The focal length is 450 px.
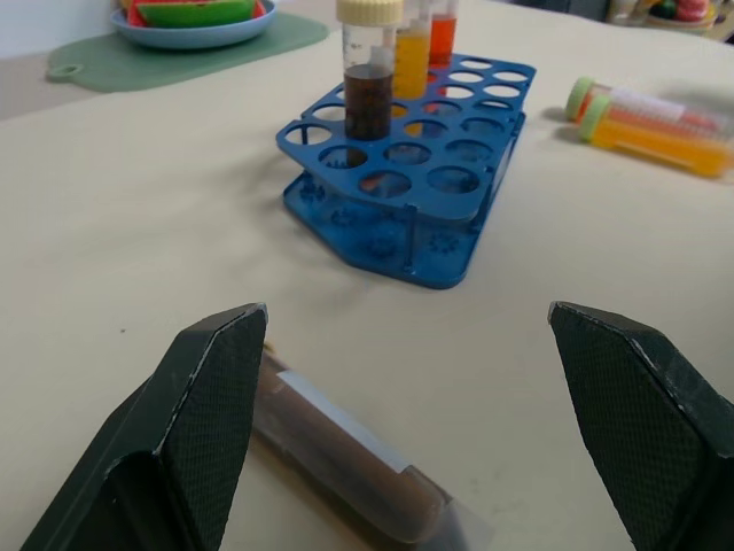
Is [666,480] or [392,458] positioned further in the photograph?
[392,458]

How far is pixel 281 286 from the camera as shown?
0.242 m

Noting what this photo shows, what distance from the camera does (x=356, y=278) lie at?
0.808ft

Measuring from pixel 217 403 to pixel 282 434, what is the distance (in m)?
0.092

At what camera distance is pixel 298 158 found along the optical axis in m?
0.257

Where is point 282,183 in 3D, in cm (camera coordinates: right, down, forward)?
(-6.0, -6.6, 31.9)

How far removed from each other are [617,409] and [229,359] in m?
0.068

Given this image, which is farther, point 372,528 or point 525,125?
point 525,125

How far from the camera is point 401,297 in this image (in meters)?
0.235

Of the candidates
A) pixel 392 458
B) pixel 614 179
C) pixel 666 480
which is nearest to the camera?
pixel 666 480

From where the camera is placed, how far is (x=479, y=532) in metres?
0.149

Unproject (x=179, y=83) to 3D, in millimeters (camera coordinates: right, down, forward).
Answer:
(-198, -205, 473)

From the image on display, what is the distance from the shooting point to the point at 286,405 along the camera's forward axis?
0.161 m

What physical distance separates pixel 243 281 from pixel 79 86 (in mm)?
383

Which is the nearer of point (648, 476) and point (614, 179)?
point (648, 476)

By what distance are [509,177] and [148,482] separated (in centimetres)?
31.6

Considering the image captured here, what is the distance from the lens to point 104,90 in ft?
1.501

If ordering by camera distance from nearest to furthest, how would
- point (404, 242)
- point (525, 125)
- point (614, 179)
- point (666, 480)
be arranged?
point (666, 480) < point (404, 242) < point (614, 179) < point (525, 125)

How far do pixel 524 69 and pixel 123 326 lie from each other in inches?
13.76

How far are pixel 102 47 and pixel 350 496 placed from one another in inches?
24.94

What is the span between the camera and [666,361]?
0.228 ft

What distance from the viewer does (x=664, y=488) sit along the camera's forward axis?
0.066m

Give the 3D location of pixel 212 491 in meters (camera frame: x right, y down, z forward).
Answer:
(-0.024, 0.034, 0.070)
